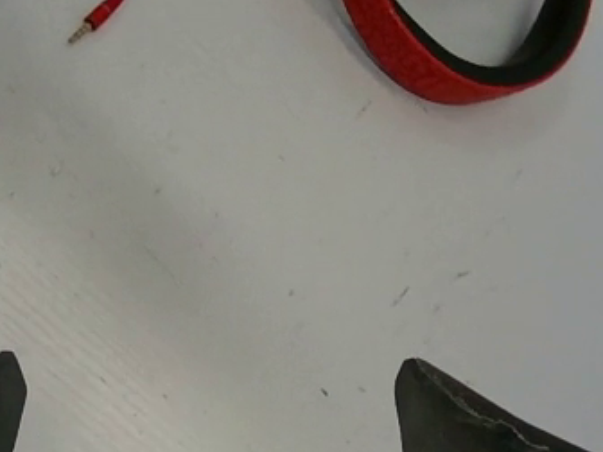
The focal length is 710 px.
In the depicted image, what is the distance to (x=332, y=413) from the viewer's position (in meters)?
0.343

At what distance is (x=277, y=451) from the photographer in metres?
0.326

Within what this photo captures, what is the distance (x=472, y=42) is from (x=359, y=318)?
18.4 cm

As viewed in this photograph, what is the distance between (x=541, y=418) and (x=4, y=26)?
0.347 metres

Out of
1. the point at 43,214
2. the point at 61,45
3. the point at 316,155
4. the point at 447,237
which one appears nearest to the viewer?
the point at 43,214

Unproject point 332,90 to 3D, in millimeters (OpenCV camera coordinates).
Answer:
(16, -71, 385)

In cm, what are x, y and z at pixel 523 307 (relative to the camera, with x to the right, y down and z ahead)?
(12.7, 4.8, 41.4)

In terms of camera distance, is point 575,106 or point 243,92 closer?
point 243,92

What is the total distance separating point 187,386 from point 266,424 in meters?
0.043

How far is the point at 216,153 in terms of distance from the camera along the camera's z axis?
0.345 meters

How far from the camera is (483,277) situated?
406mm

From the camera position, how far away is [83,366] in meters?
0.293

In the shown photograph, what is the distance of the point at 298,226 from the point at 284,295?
0.118 feet

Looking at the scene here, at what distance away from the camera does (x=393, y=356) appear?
0.367m

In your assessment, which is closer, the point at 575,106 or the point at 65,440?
the point at 65,440

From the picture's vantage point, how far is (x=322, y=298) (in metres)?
0.355

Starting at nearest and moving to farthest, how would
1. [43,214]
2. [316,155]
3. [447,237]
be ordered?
[43,214]
[316,155]
[447,237]

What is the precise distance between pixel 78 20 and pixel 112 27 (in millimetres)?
16

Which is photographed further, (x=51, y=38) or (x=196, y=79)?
(x=196, y=79)

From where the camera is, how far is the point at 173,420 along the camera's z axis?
0.305 metres

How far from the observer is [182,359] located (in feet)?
1.031

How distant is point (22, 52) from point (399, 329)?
0.227 m

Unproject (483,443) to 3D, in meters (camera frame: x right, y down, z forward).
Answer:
(0.027, 0.032, 0.103)
